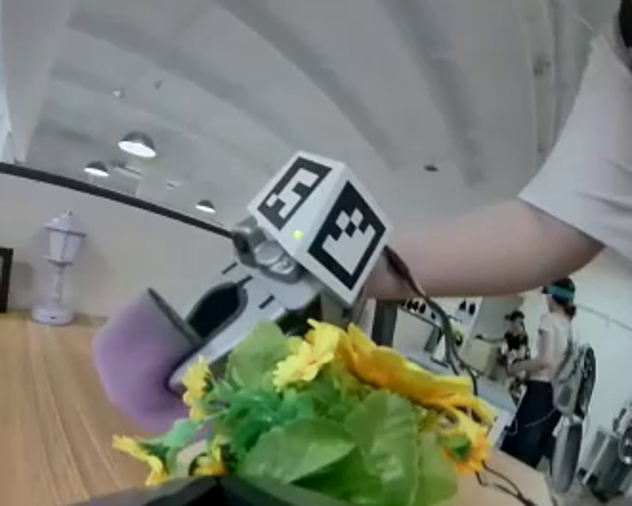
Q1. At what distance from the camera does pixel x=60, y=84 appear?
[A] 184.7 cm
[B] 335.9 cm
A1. B

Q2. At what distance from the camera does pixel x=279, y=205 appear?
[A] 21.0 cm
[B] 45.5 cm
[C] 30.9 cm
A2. A

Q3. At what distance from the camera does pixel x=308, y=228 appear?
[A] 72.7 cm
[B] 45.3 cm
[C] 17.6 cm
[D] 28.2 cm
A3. C

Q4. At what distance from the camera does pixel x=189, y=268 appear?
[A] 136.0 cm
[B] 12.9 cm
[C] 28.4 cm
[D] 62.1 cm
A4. D

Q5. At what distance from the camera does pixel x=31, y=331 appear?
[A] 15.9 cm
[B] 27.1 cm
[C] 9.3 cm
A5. B

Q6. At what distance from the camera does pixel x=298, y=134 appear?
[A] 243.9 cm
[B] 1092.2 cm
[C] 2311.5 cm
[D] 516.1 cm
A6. D

